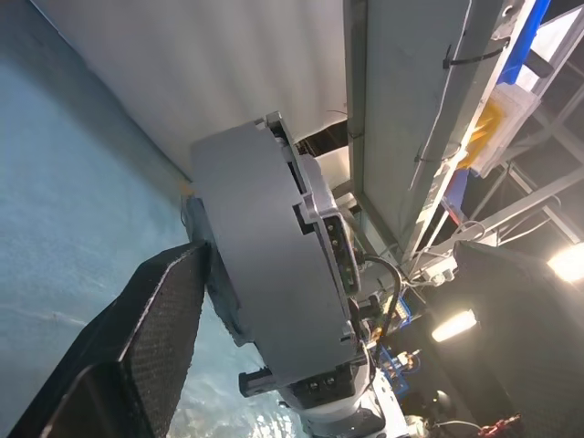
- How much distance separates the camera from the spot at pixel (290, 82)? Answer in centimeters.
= 78
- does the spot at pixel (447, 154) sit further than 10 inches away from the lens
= yes
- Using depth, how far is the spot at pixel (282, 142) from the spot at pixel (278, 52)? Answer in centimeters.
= 67
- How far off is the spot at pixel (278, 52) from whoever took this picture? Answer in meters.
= 0.70
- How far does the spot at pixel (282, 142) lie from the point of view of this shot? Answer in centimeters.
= 11
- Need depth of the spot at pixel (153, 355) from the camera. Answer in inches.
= 3
